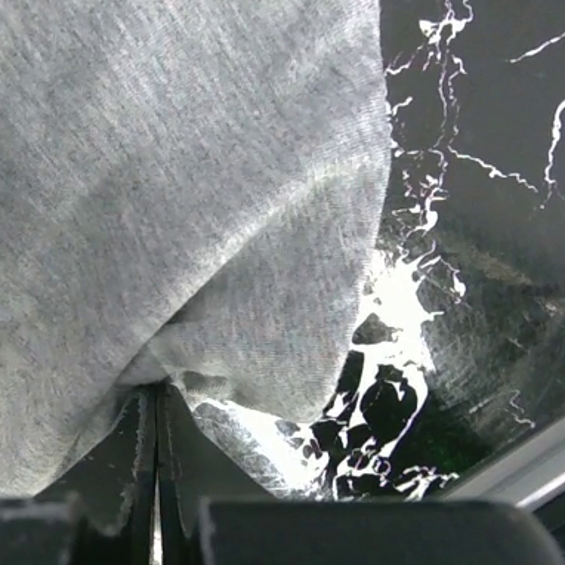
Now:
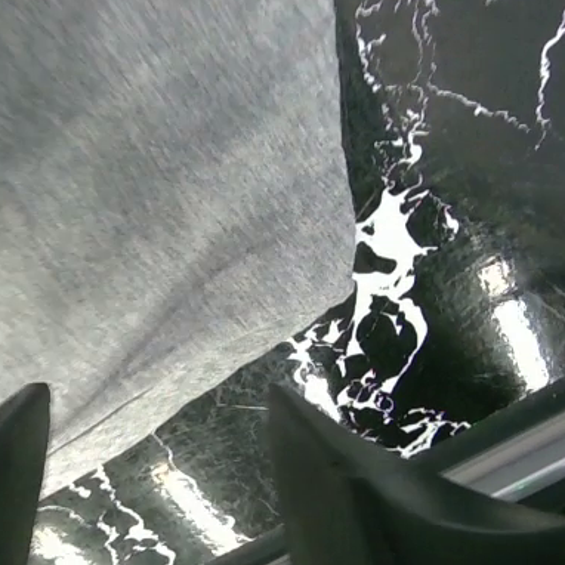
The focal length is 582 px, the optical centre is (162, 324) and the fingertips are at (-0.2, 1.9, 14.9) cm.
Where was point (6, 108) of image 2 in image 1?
out of view
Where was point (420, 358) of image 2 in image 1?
[419, 420]
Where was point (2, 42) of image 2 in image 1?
out of view
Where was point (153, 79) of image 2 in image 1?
[156, 151]
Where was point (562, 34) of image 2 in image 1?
out of view
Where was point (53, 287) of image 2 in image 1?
[21, 400]
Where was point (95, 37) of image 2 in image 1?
[92, 105]
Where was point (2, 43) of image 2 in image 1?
out of view
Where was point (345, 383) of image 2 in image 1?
[346, 454]
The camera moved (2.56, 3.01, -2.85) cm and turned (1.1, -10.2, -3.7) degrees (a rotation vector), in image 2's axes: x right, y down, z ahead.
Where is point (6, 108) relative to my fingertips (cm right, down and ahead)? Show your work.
In image 1: out of view, so can't triangulate
Estimated depth ≈ 14.9 cm
Right of the camera = (x − centre x) × depth / focal length = (6 − 162) × 14.9 / 582 = -4.0 cm
Down from the camera = (y − centre y) × depth / focal length = (108 − 324) × 14.9 / 582 = -5.5 cm
Offset = (right, down, depth) − fingertips = (-4.0, -5.5, 14.9) − (-0.2, 1.9, 14.9) = (-3.8, -7.4, 0.0) cm
Between the fingers? no
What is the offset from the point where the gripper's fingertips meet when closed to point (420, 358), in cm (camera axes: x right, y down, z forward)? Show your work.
In image 1: (419, 420)
Lens distortion: small
With the camera's turn undone = (419, 420) rotated by (-1.1, 10.2, 3.7) degrees = (548, 464)
Disparity in x = 548 − 420 = 128 px
Pixels from centre = 548 − 162 = 386 px
Depth = (focal length × move right − pixels from centre × move ahead) / disparity = (582 × 2.56 − 386 × (-2.85)) / 128 = (1489.92 − (-1100.1)) / 128 = 2590.02 / 128 = 20.2 cm
Right of the camera = (x − centre x) × depth / focal length = (420 − 162) × 20.2 / 582 = 9.0 cm
Down from the camera = (y − centre y) × depth / focal length = (358 − 324) × 20.2 / 582 = 1.2 cm
Offset = (right, down, depth) − fingertips = (9.0, 1.2, 20.2) − (-0.2, 1.9, 14.9) = (9.2, -0.7, 5.3) cm
Between the fingers? no
